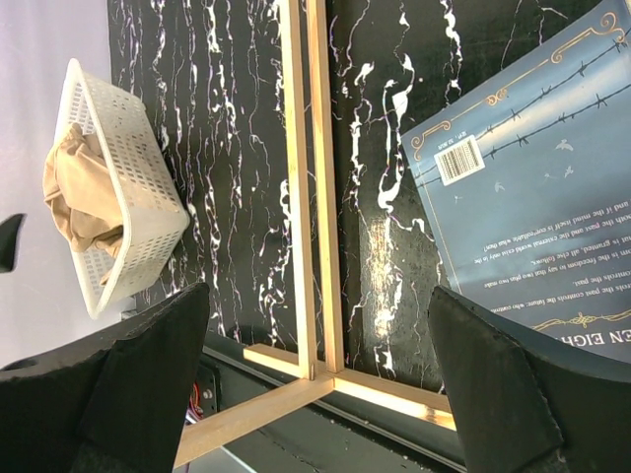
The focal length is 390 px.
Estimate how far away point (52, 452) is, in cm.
6.6
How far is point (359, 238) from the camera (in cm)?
34.5
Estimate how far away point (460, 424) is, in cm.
11.5
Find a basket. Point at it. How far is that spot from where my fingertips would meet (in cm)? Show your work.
Where the fingertips would meet: pixel (314, 291), depth ≈ 14.9 cm
Basket: pixel (105, 110), depth ≈ 55.9 cm
Ahead = object depth − fingertip depth = 55.9 − 14.9 = 41.0 cm
Right of the fingertips ≈ -31.0 cm
Down from the fingertips ≈ -20.9 cm
Straight-line distance = √(ahead² + right² + down²) = √(41.0² + (-31.0)² + (-20.9)²) = 55.5 cm
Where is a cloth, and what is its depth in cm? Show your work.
Pixel: (80, 196)
Edges: (61, 139), (96, 248)
Size in pixels = √((96 − 61)² + (248 − 139)²) = 114 px
Real size ≈ 16.6 cm
Distance from the camera = focal length × real size ÷ size in pixels = 390 × 16.6 ÷ 114 = 56.8 cm
